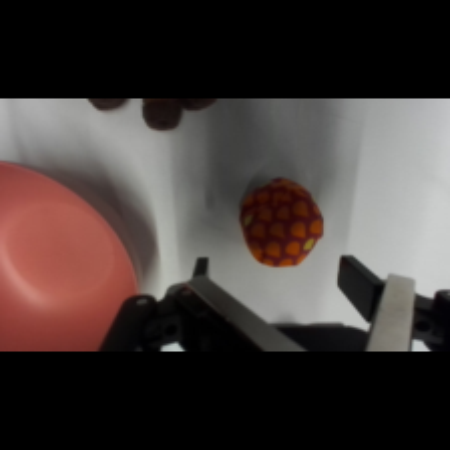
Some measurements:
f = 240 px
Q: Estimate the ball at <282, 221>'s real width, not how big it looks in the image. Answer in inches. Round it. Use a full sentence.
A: The span of the ball at <282, 221> from edge to edge is 2in.
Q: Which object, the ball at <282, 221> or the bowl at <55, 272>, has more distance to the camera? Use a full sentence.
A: Looking at the ball at <282, 221> and the bowl at <55, 272>, the one further back is the bowl.
